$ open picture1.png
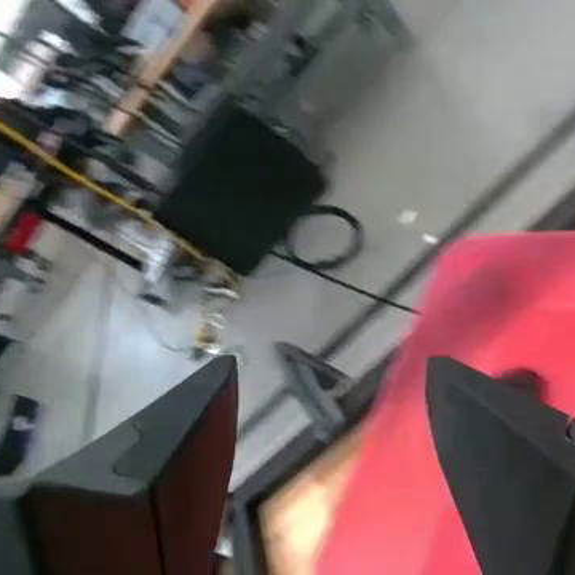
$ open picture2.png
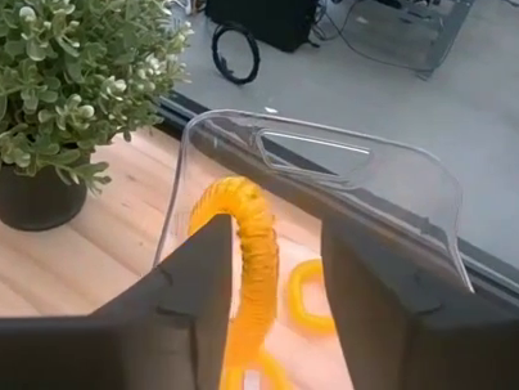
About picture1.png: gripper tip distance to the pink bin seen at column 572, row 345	22 centimetres
